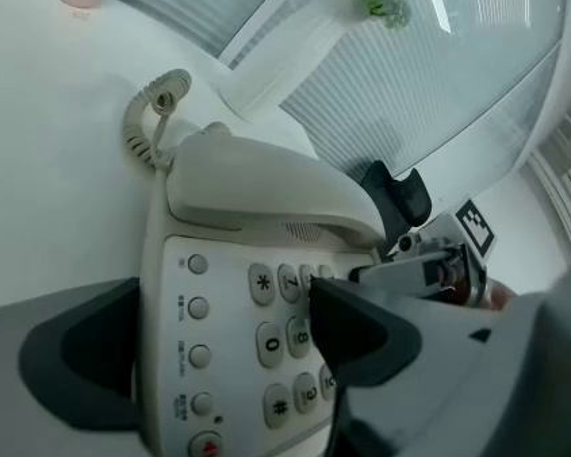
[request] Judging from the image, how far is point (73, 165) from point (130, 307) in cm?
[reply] 10.5 cm
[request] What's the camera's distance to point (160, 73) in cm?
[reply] 17.0 cm
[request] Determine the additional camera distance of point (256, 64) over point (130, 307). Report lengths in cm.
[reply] 15.9 cm
